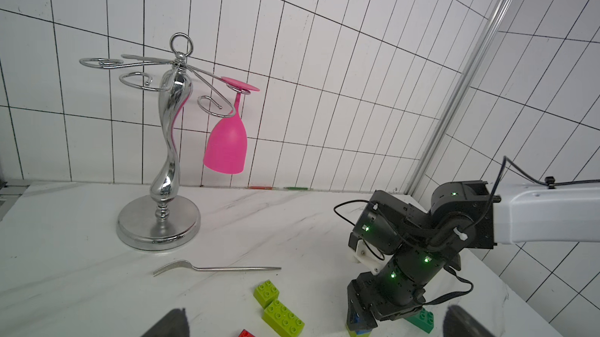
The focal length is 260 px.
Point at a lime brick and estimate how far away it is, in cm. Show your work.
Position in the image: (280, 317)
Endpoints: (267, 306), (298, 335)
Size in the image = √((298 - 267)² + (335 - 306)²) = 42 px
True size ≈ 6.4 cm
Depth = focal length · true size / size in the image = 260 · 6.4 / 42 = 39.6 cm
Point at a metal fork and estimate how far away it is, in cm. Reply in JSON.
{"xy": [181, 263], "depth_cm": 45.3}
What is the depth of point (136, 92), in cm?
54.7
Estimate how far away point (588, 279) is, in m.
0.613
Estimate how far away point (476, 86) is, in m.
0.864
